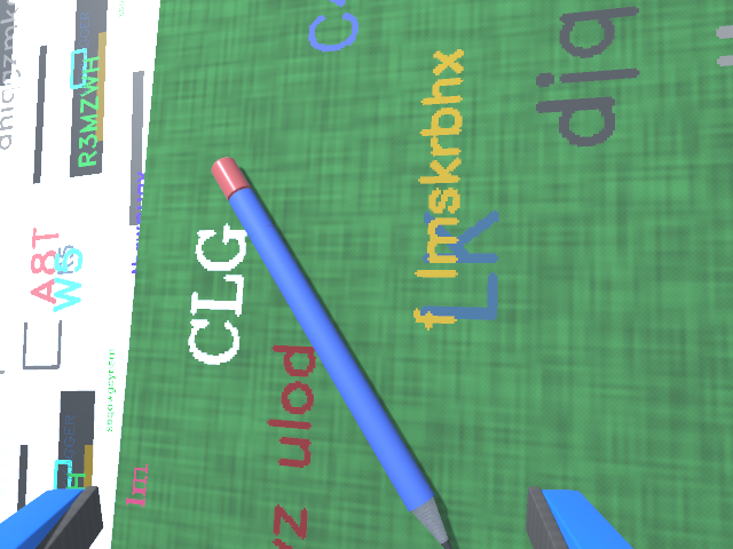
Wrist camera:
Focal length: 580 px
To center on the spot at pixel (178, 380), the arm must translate left.
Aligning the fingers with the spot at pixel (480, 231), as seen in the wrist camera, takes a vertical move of 2.7 centimetres up.
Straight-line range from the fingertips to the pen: 9.3 centimetres.
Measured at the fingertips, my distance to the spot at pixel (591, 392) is 10.7 centimetres.
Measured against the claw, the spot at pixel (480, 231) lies right.
